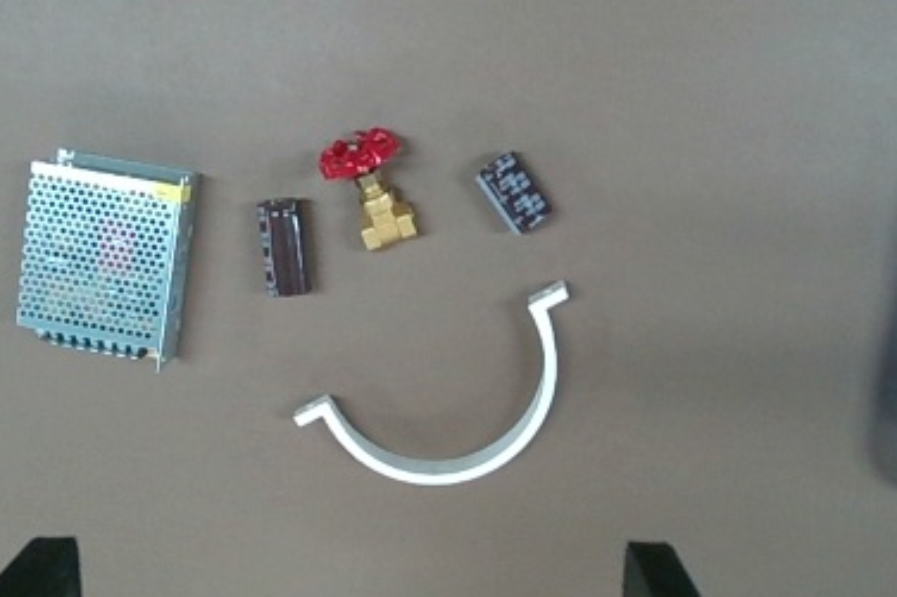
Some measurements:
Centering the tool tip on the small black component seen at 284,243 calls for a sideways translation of 2.8in left.
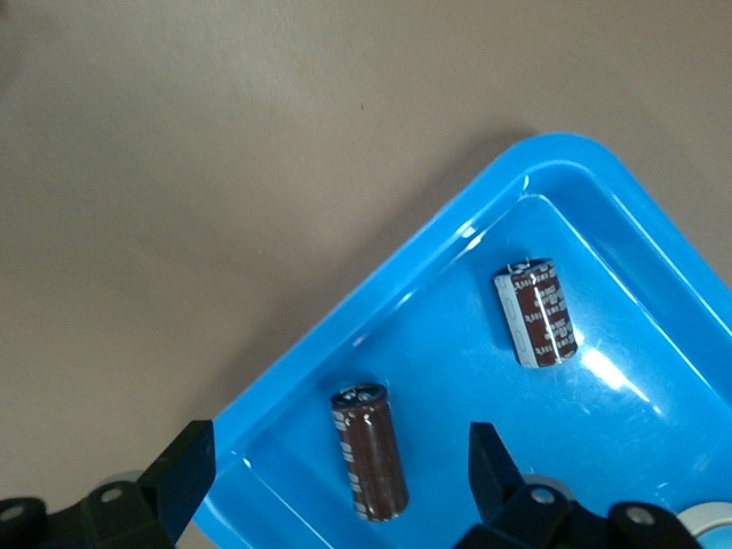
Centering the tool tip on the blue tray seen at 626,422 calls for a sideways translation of 5.8in right.
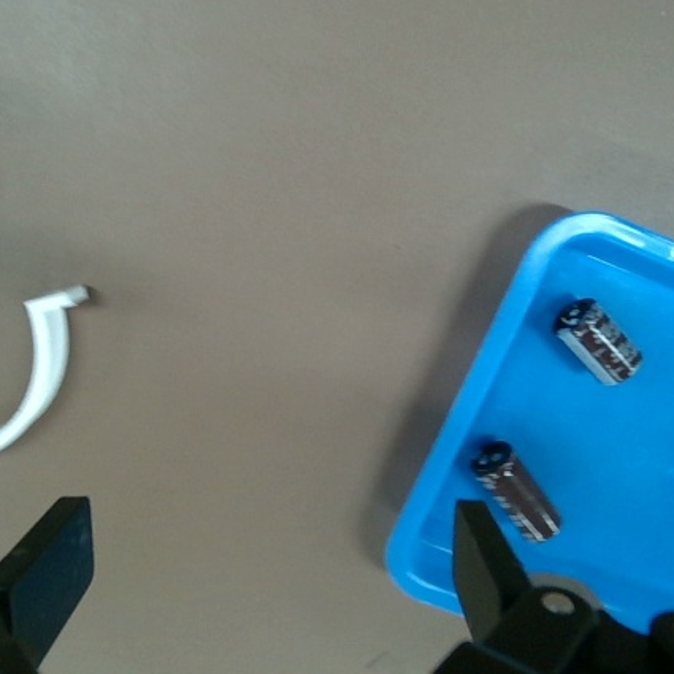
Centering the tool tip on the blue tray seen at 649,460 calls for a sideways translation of 9.1in right.
